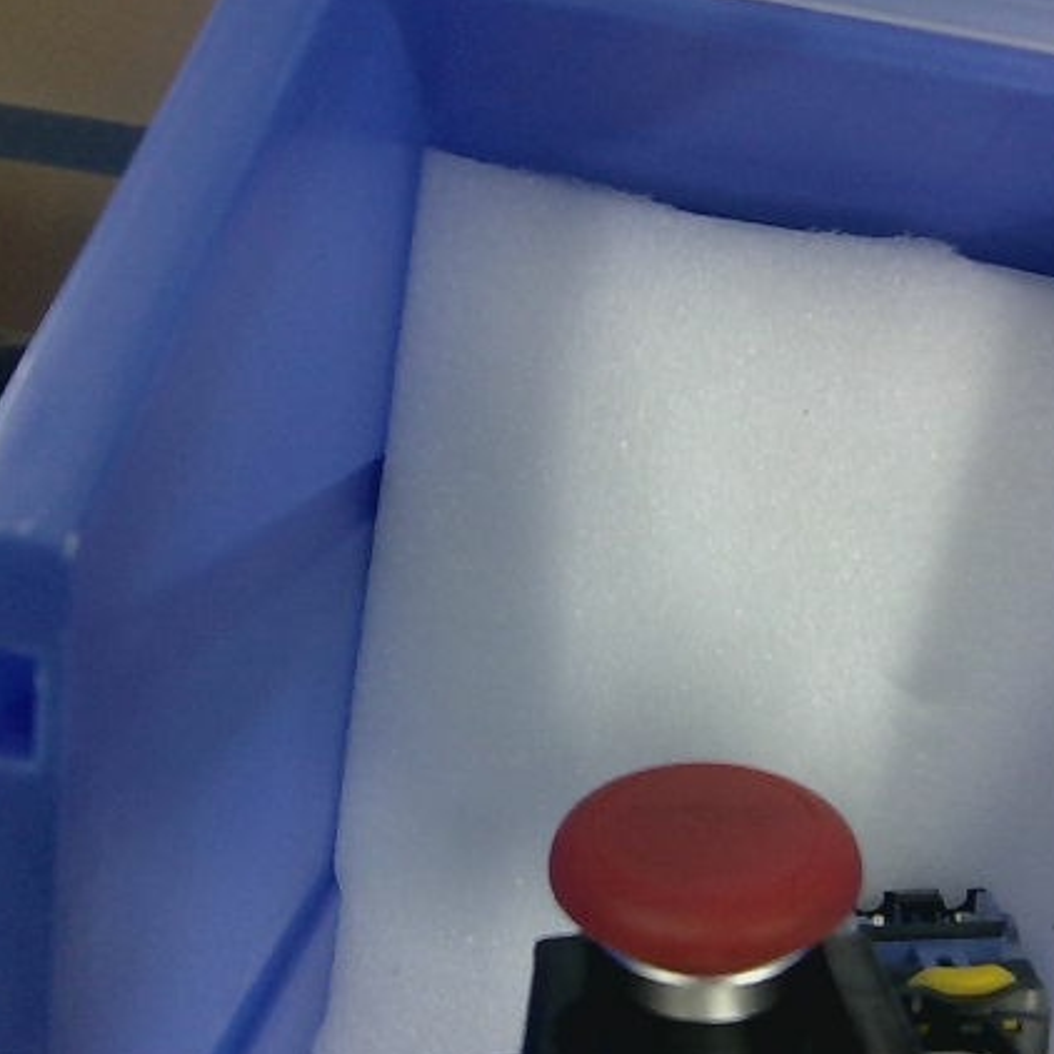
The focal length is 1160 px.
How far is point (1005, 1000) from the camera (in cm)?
18.7
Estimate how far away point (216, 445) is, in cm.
12.9
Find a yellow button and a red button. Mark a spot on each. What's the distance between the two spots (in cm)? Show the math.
Yellow button: pixel (987, 977), depth ≈ 18.9 cm
Red button: pixel (703, 870), depth ≈ 15.1 cm
Gap in the image plane ≈ 5.6 cm
Depth gap = 18.9 - 15.1 = 3.8 cm
Straight-line distance = √(gap in the image plane² + depth gap²) = √(5.6² + 3.8²) = 6.8 cm
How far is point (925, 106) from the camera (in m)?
0.16
